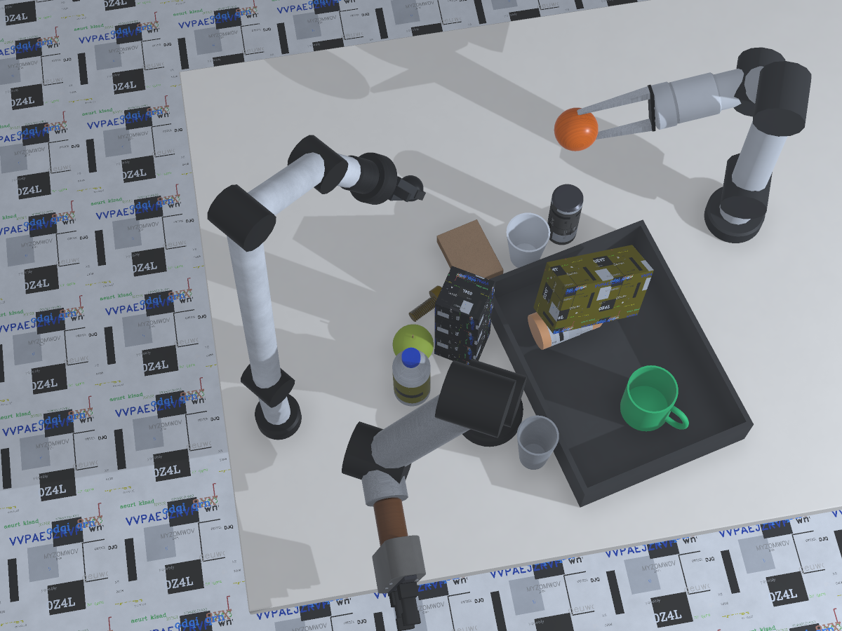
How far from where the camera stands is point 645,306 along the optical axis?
2.415m

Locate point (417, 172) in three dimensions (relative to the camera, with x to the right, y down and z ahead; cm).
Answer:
(-0.6, -25.6, 252.4)

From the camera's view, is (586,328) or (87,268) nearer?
(586,328)

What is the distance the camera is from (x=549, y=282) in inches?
88.61

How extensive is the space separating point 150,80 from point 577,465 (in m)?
1.739

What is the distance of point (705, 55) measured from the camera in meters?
2.617

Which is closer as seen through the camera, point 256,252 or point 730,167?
point 256,252

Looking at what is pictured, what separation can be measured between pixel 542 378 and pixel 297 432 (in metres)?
0.420

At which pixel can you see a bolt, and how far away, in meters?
(426, 305), 2.393 meters

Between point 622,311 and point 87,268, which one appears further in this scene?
point 87,268

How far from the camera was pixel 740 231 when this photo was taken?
243.5 centimetres

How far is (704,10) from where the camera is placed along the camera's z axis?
2657mm

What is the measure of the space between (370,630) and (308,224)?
968 mm

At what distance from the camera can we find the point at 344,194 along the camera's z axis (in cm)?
250.7

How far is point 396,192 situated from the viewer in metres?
2.039

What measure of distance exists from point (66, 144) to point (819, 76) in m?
1.813

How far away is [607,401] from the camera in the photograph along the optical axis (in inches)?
92.46

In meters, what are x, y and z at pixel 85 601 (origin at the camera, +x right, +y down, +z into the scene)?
(-0.716, 0.612, 3.003)
